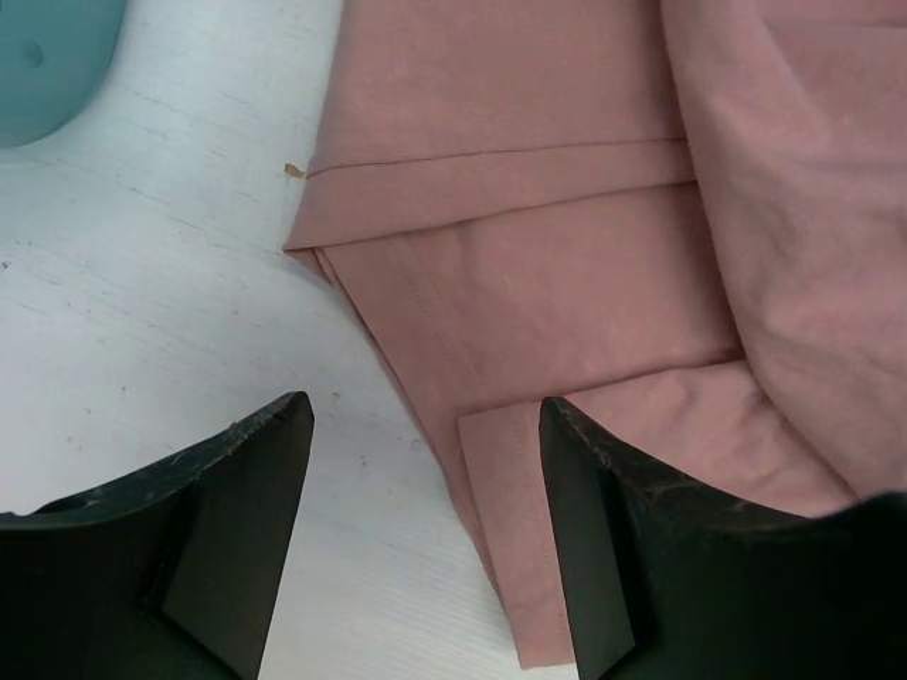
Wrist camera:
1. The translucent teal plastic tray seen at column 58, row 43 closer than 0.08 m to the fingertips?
No
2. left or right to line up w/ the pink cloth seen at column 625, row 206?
Right, no doubt.
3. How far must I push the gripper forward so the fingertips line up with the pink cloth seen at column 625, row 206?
About 68 mm.
